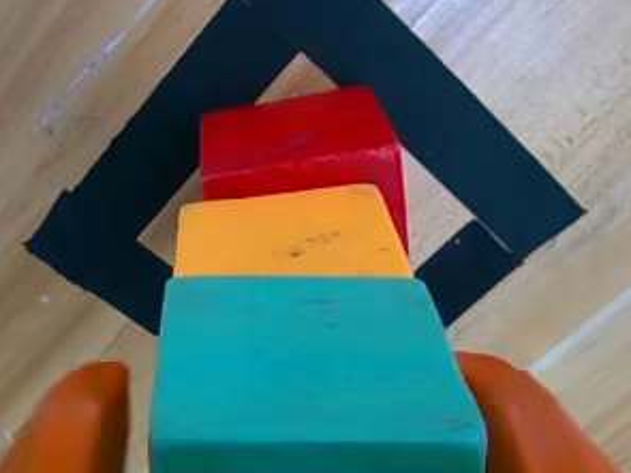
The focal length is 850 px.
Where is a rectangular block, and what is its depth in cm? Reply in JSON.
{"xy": [334, 230], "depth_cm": 14.8}
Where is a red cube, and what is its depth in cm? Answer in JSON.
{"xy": [330, 138], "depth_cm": 17.1}
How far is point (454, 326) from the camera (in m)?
0.23
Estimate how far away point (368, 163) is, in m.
0.16
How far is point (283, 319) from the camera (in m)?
0.12
